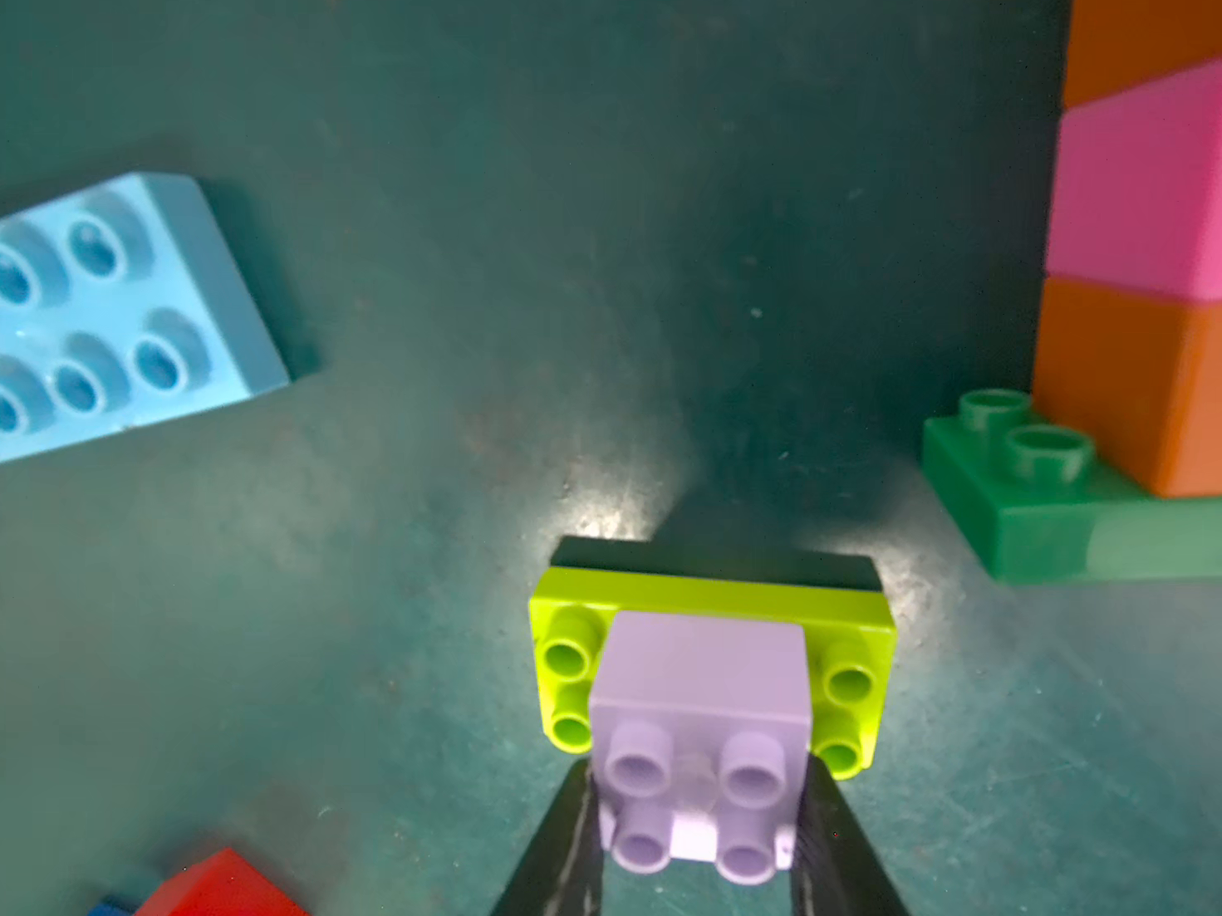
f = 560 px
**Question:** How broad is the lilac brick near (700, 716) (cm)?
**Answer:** I'd estimate 3.1 centimeters.

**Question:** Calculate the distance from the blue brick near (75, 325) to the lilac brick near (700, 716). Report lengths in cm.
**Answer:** roughly 11.0 centimeters

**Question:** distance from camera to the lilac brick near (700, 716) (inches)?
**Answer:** I'd estimate 3.1 inches.

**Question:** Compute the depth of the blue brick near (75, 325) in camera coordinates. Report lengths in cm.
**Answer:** About 8.6 centimeters.

